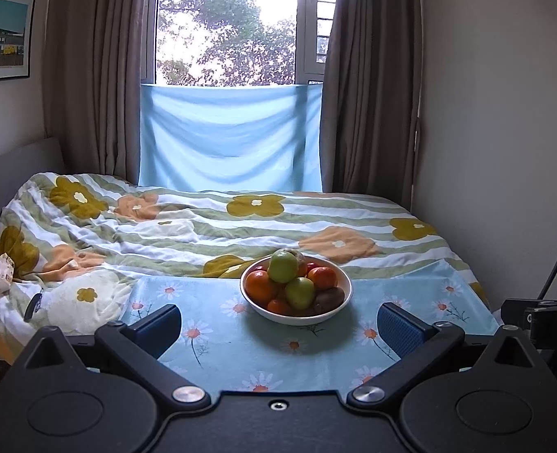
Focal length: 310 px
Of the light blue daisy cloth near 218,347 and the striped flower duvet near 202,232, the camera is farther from the striped flower duvet.
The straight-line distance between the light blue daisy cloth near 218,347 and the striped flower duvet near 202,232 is 0.790 metres.
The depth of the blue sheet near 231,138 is 1.740 metres.
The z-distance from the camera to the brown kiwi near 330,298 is 0.473 metres.
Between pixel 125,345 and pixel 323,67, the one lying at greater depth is pixel 323,67.
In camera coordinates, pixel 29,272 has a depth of 0.806 metres.
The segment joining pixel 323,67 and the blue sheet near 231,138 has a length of 0.697 metres.
